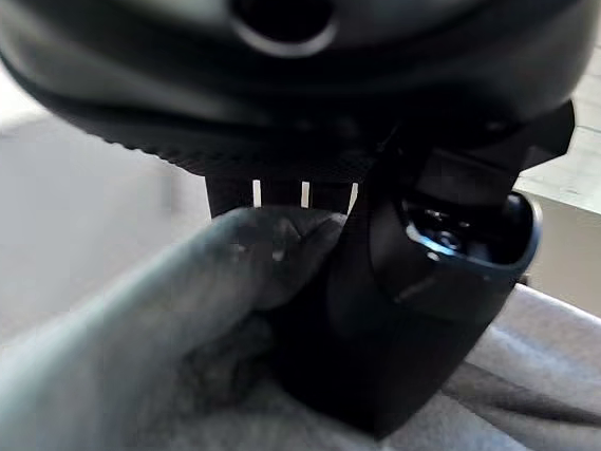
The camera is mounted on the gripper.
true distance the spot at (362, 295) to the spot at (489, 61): 4.8 cm
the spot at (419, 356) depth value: 7.1 cm
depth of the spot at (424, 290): 6.3 cm
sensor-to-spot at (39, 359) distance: 6.4 cm
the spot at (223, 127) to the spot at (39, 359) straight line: 5.7 cm
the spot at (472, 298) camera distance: 6.2 cm
